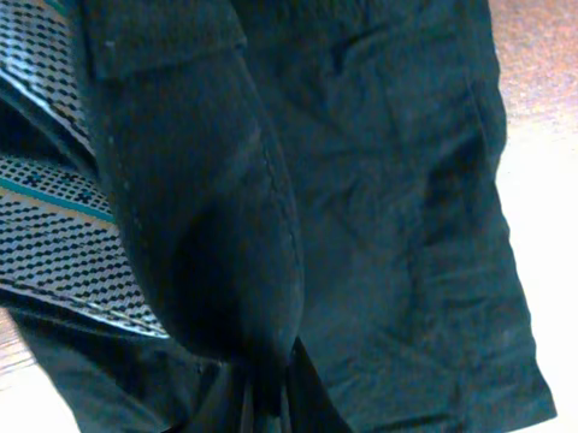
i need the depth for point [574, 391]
The camera is 27.2 cm from point [574, 391].
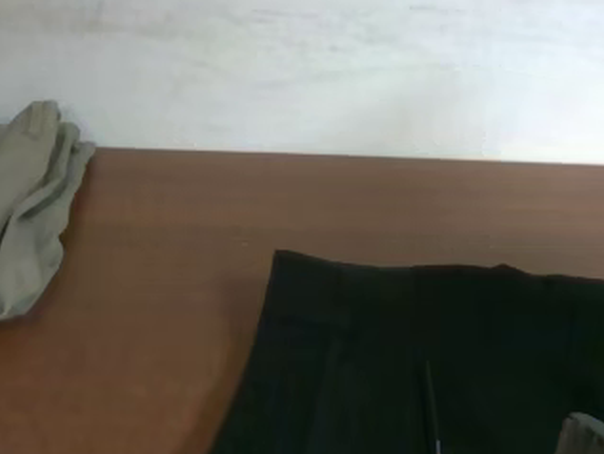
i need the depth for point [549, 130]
The camera is 63.5 cm from point [549, 130].
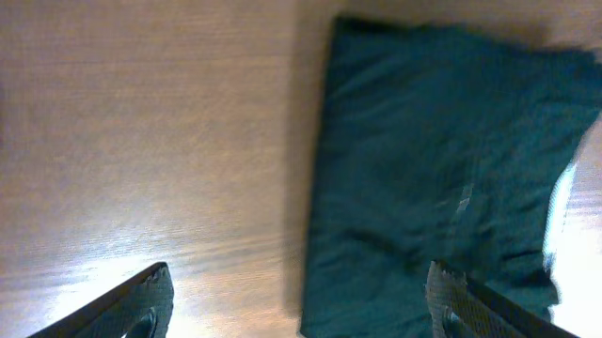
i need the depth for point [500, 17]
The camera is 26.3 cm from point [500, 17].
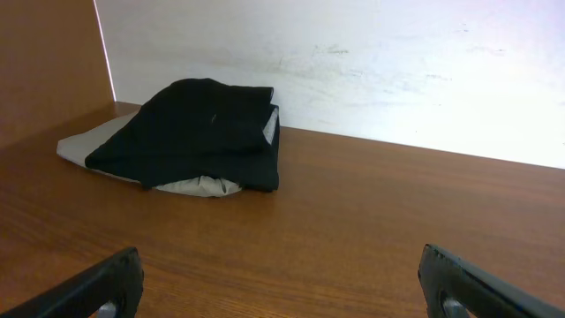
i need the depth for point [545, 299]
The camera is 29.8 cm from point [545, 299].
